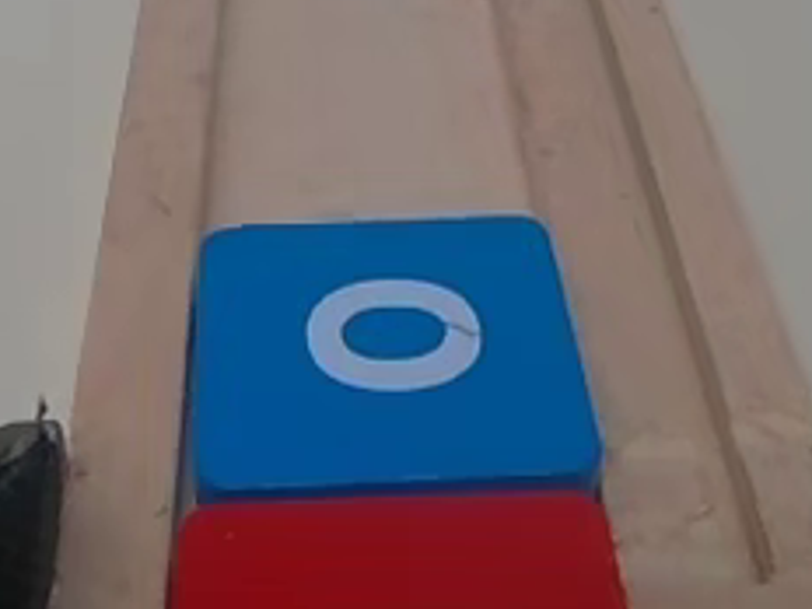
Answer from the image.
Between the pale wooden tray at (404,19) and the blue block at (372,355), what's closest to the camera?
Pretty sure it's the blue block.
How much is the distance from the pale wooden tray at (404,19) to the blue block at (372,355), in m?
Around 0.067 m.
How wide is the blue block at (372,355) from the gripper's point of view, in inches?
The blue block at (372,355): about 1.2 in.
